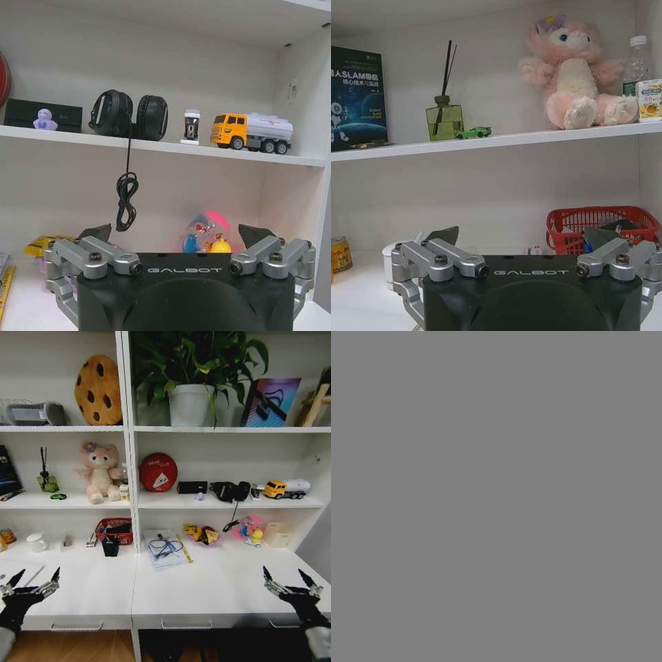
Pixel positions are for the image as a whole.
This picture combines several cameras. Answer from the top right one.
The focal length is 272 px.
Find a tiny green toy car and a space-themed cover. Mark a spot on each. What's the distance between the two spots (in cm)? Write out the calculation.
Tiny green toy car: at (474, 132), depth ~ 24.2 cm
Space-themed cover: at (345, 93), depth ~ 27.3 cm
Difference in the image plane ~ 14.2 cm
Depth difference = 27.3 - 24.2 = 3.1 cm
Straight-line distance = sqrt(difference in the image plane**2 + depth difference**2) = sqrt(14.2**2 + 3.1**2) = 14.5 cm
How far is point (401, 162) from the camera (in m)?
0.330
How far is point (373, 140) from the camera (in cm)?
30.3
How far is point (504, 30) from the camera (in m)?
0.280
